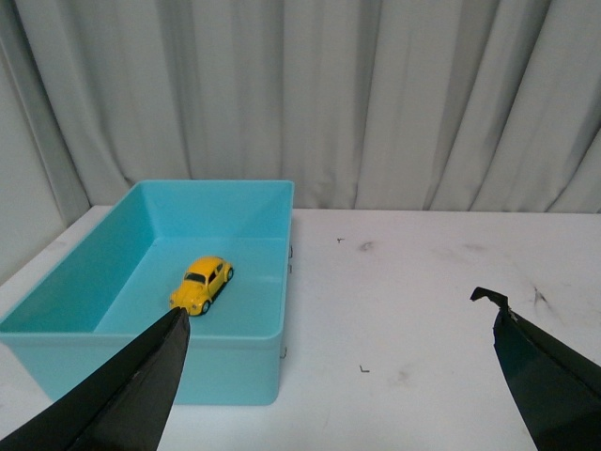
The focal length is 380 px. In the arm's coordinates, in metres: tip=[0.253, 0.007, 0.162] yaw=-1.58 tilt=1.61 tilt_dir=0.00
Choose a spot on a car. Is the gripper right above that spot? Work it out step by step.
Car: at (208, 274)
Spot straight below the gripper: below the picture
Offset right in the picture ≈ -0.118 m
Offset up in the picture ≈ 0.299 m
Picture right, in the arm's axes = (cos(yaw), sin(yaw)) = (cos(-1.58), sin(-1.58)) = (-0.009, -1.000)
Picture up, in the arm's axes = (-sin(yaw), cos(yaw)) = (1.000, -0.009)
Move = offset right × picture right + offset up × picture up = -0.118 × (-0.009, -1.000) + 0.299 × (1.000, -0.009) = (0.300, 0.115) m
New position = tip + move = (0.253, 0.007) + (0.300, 0.115) = (0.553, 0.122) m
Distance to move = √(0.300² + 0.115²) = 0.321 m
Lined up (within 0.02 m)? 0.321 ≥ 0.02, so no
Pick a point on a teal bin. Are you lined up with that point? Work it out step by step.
Teal bin: at (111, 287)
Spot straight below the gripper: below the picture
Offset right in the picture ≈ -0.243 m
Offset up in the picture ≈ 0.304 m
Picture right, in the arm's axes = (cos(yaw), sin(yaw)) = (cos(-1.58), sin(-1.58)) = (-0.009, -1.000)
Picture up, in the arm's axes = (-sin(yaw), cos(yaw)) = (1.000, -0.009)
Move = offset right × picture right + offset up × picture up = -0.243 × (-0.009, -1.000) + 0.304 × (1.000, -0.009) = (0.306, 0.240) m
New position = tip + move = (0.253, 0.007) + (0.306, 0.240) = (0.559, 0.247) m
Distance to move = √(0.306² + 0.240²) = 0.389 m
Lined up (within 0.02 m)? 0.389 ≥ 0.02, so no
